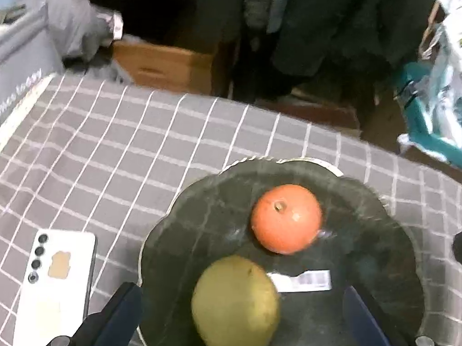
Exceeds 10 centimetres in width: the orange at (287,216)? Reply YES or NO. NO.
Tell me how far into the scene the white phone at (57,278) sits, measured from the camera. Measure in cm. ~21.9 centimetres.
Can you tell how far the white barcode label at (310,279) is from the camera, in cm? ~25.6 centimetres.
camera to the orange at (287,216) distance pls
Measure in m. ~0.235 metres.
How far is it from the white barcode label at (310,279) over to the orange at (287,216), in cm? ~7.1 centimetres.
